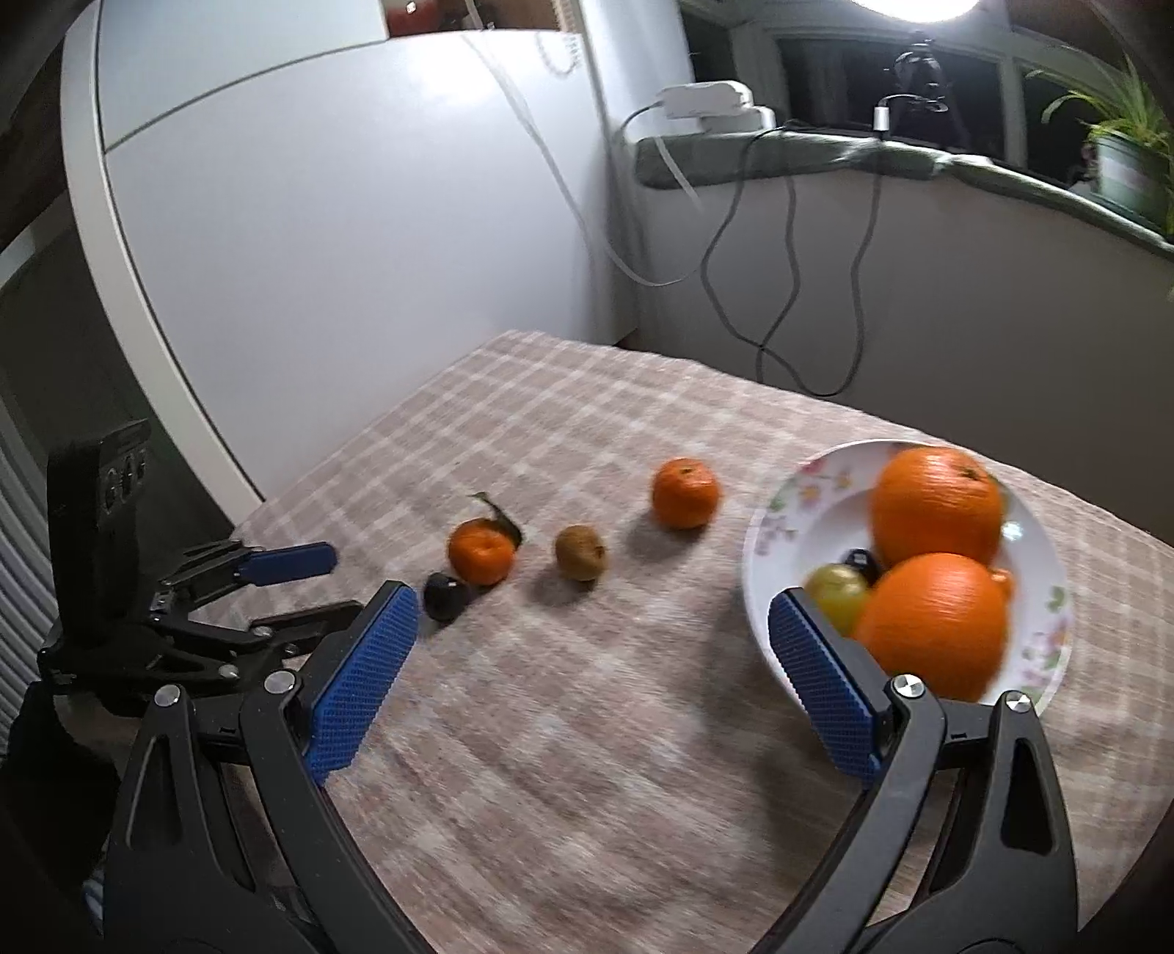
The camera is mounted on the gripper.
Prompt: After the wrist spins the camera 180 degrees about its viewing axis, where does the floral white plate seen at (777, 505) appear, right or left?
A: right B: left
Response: B

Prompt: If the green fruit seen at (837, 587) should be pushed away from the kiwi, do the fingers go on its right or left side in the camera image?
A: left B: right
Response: A

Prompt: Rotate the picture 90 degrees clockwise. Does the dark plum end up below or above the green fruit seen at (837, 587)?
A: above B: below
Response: A

